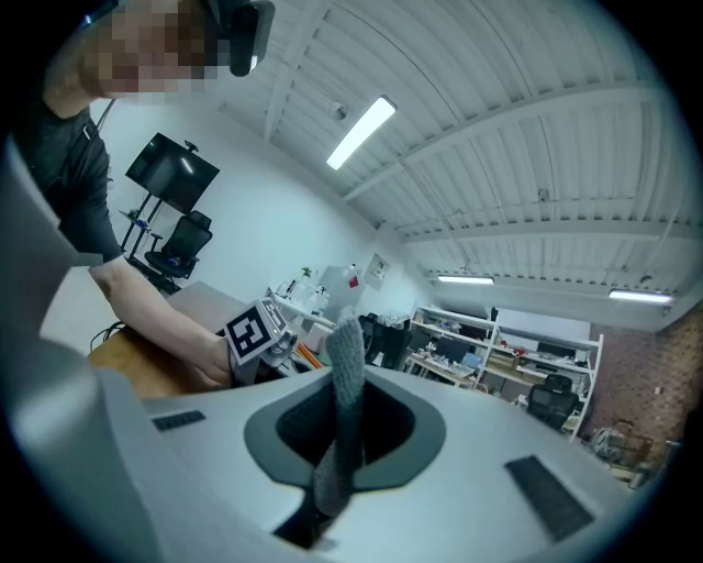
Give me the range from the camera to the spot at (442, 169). 177.2 cm.
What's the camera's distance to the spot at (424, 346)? 283.6 cm.
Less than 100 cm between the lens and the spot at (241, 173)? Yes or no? No.
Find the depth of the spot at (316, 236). 271.2 cm.
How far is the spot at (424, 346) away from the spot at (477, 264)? 205.1 cm.
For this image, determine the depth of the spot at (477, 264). 300.8 cm.
